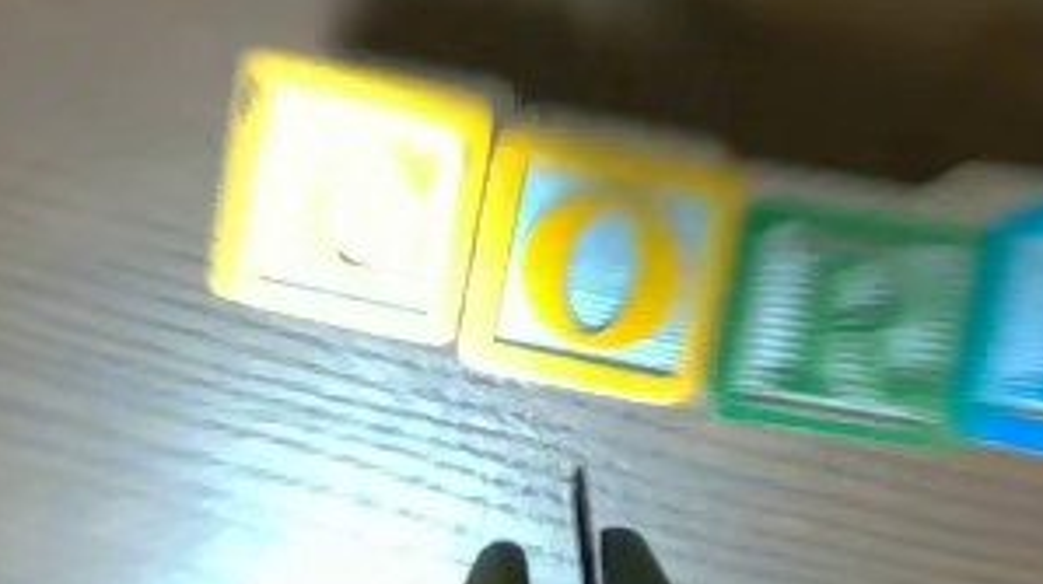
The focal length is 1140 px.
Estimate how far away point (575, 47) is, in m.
0.159
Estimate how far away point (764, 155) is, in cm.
15.9
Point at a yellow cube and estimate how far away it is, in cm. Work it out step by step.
Position in the image: (355, 141)
Endpoints: (224, 173), (475, 220)
Size in the image = sqrt((475 - 224)^2 + (220 - 173)^2) = 255 px
Physical size ≈ 3.1 cm
Distance from the camera = focal length * physical size / size in the image = 1140 * 3.1 / 255 = 13.9 cm
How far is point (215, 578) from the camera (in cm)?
17.5
